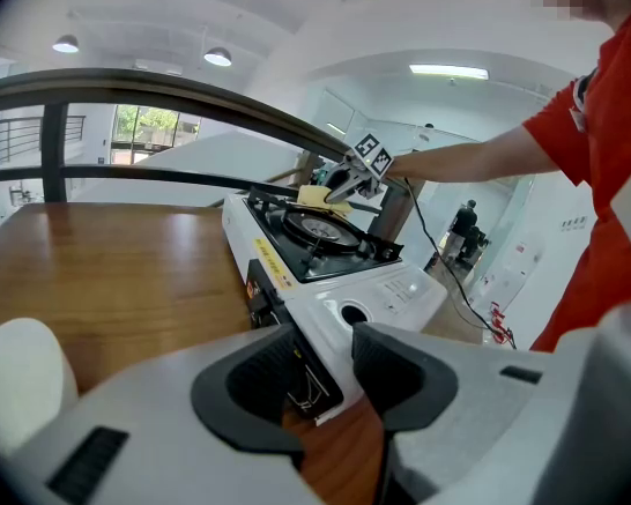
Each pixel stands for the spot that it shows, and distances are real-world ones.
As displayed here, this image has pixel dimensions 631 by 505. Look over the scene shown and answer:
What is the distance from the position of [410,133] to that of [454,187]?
4.572 ft

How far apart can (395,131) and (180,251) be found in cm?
408.2

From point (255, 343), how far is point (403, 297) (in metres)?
0.165

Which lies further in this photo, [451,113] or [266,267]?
[451,113]

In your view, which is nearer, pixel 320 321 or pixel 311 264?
pixel 320 321

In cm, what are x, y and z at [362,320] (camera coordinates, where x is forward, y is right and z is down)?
(13.8, 3.8, 5.7)

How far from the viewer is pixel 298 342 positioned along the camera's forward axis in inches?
4.23

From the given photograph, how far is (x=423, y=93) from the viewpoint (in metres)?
2.236

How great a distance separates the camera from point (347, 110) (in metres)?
3.060

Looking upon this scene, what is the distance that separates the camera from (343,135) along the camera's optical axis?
3389 millimetres

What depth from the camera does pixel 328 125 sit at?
3114mm

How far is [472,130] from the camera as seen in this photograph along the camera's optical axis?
1.862 m

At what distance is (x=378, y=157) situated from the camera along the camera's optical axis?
0.353 meters

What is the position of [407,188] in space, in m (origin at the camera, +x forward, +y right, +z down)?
(1.084, 0.642, -0.441)

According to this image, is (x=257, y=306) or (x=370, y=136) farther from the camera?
(x=370, y=136)

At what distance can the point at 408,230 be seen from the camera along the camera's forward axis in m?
3.020

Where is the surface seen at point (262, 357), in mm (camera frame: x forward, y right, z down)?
(86, -28, 57)

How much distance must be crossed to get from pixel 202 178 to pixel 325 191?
1.153 ft

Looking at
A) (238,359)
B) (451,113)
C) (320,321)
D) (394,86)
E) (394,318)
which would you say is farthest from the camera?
(394,86)

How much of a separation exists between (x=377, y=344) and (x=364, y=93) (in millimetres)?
4510

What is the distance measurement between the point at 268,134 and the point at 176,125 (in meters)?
6.809

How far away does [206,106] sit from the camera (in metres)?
0.303

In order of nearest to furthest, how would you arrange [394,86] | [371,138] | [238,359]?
1. [238,359]
2. [371,138]
3. [394,86]
